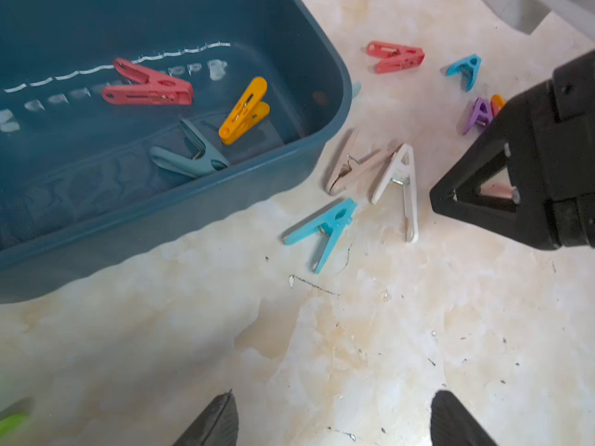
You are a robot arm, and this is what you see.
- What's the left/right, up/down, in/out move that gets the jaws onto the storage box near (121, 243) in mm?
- 105 millimeters left, 14 millimeters up and 78 millimeters forward to reach the storage box near (121, 243).
